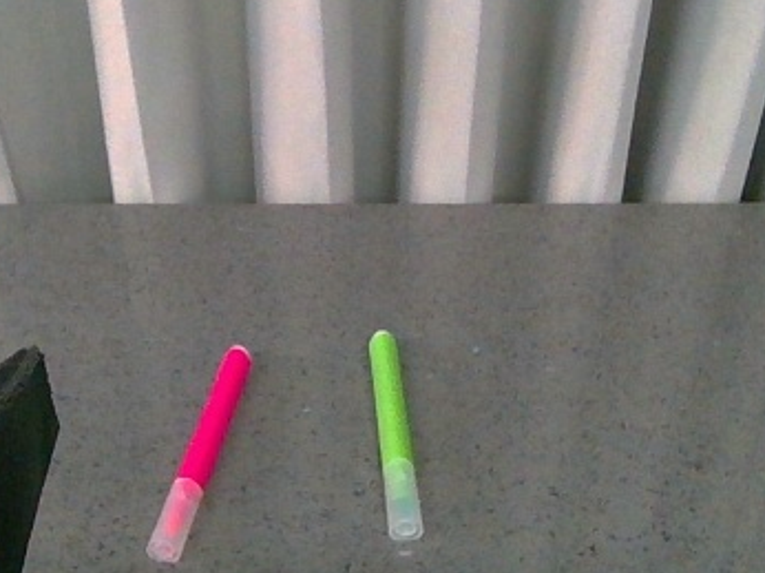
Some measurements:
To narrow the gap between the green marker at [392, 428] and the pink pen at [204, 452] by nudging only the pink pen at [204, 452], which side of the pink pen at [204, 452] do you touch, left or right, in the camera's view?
left
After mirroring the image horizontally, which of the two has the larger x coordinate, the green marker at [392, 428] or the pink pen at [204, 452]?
the pink pen
